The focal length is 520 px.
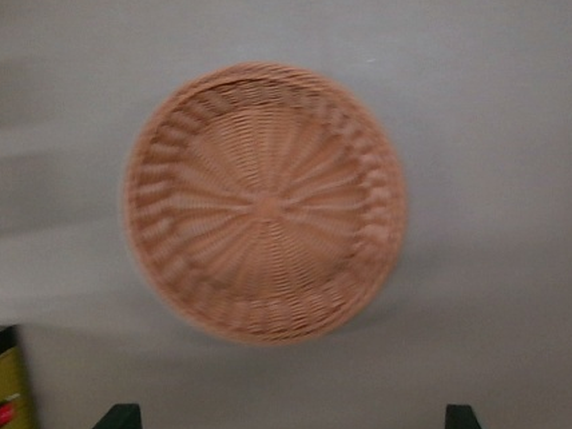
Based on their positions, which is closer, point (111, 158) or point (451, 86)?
point (451, 86)

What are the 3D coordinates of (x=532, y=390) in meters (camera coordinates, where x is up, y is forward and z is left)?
(-0.218, 0.601, -0.305)

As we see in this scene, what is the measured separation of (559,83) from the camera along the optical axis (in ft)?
1.812

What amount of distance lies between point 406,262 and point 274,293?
0.157m

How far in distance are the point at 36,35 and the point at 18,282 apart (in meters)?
0.278

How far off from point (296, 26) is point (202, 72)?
113mm

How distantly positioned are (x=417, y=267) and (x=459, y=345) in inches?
4.36

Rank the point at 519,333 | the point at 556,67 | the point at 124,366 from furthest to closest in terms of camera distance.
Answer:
1. the point at 124,366
2. the point at 519,333
3. the point at 556,67

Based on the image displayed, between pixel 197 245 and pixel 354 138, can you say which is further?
pixel 197 245

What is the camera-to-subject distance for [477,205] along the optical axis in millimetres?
577

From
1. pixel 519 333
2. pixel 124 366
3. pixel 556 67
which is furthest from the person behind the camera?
pixel 124 366

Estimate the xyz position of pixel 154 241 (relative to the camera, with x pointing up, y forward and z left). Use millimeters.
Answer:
(-30, 578, 141)

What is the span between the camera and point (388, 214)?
0.544 m

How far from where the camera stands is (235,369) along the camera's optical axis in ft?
2.057

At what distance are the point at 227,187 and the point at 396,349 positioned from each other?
275 millimetres

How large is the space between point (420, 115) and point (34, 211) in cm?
45.0

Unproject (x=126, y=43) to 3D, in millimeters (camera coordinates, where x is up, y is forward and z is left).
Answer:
(182, 586, 169)

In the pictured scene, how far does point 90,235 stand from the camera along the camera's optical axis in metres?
0.618

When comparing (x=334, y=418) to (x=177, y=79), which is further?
(x=334, y=418)

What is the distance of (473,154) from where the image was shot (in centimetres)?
57.0

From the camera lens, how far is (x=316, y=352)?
61.6 cm

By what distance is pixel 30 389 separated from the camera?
2.131ft

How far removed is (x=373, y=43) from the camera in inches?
22.20
